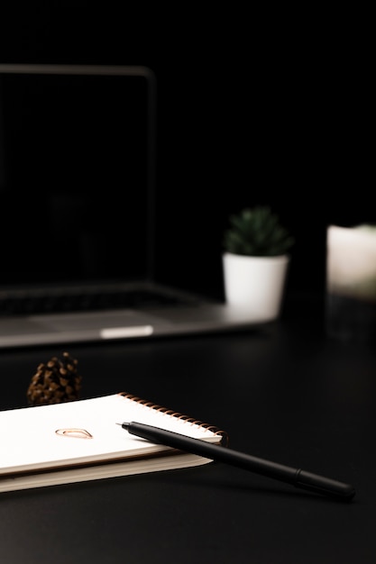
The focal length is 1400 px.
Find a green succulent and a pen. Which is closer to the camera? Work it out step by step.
Green succulent: at (257, 233), depth ≈ 131.7 cm
Pen: at (243, 461), depth ≈ 82.1 cm
Comparison: 82.1 < 131.7
Closer: pen
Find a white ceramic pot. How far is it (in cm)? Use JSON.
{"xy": [255, 283], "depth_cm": 129.7}
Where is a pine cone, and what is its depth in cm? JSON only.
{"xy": [55, 382], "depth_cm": 94.1}
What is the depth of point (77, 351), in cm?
114.8
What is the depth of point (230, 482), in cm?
83.3
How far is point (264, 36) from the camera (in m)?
1.508
